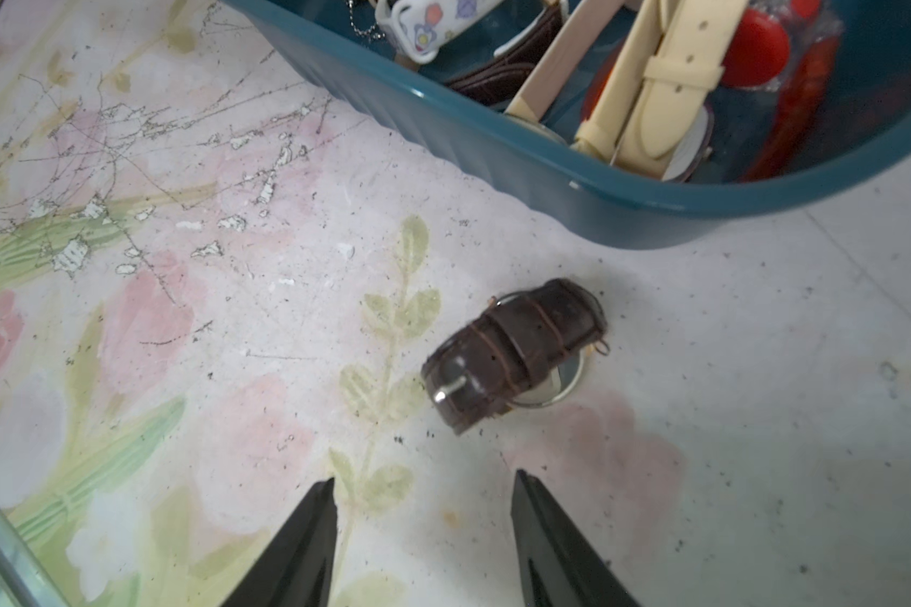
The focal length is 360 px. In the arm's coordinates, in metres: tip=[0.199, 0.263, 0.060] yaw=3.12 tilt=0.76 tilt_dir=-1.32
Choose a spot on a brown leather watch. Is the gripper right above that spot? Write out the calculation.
Brown leather watch: pixel (514, 357)
Spot straight below the gripper: (453, 468)
Error right in the image ~ 0.025 m
Error up in the image ~ 0.033 m
Image right, in the arm's axes = (cos(yaw), sin(yaw)) = (cos(3.12), sin(3.12)) = (-1.000, 0.022)
Image up, in the arm's axes = (-sin(yaw), cos(yaw)) = (-0.022, -1.000)
Move = error right * image right + error up * image up = 0.025 * (-1.000, 0.022) + 0.033 * (-0.022, -1.000) = (-0.026, -0.032) m
New position = tip + move = (0.199, 0.263) + (-0.026, -0.032) = (0.173, 0.231) m
Distance to move = sqrt((-0.026)**2 + (-0.032)**2) = 0.041 m
Lined up (within 0.02 m)? 0.041 >= 0.02, so no
